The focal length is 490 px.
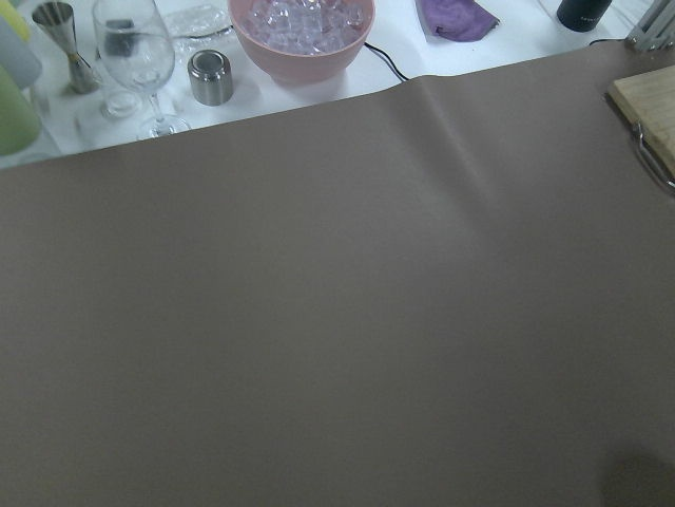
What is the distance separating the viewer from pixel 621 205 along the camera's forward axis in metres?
0.553

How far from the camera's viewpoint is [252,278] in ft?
1.457

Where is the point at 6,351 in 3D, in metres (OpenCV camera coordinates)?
(-0.261, 0.075, 0.385)

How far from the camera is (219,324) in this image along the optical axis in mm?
423

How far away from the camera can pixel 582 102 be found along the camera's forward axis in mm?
603

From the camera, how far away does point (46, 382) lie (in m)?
0.382

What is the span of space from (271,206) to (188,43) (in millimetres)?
295

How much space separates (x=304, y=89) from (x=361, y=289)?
0.973ft

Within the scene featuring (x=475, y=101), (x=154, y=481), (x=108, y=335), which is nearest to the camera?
(x=154, y=481)

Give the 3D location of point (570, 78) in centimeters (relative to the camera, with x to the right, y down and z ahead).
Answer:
(29.2, -22.3, 61.6)

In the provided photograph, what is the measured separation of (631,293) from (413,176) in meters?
0.256

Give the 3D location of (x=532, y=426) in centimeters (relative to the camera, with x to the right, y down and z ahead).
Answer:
(17.2, 15.0, 43.5)

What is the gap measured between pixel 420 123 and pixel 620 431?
365mm

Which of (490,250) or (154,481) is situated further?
(490,250)

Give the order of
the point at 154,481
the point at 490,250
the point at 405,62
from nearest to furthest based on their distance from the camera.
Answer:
the point at 154,481 < the point at 490,250 < the point at 405,62

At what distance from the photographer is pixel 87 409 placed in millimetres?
379

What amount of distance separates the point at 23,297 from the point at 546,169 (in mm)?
534

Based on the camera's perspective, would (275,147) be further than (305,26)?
No

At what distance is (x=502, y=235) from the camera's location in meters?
0.509

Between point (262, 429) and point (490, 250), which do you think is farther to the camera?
point (490, 250)

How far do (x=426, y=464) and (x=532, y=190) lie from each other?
311mm

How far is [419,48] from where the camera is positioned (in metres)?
0.688

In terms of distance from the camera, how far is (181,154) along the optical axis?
480 millimetres
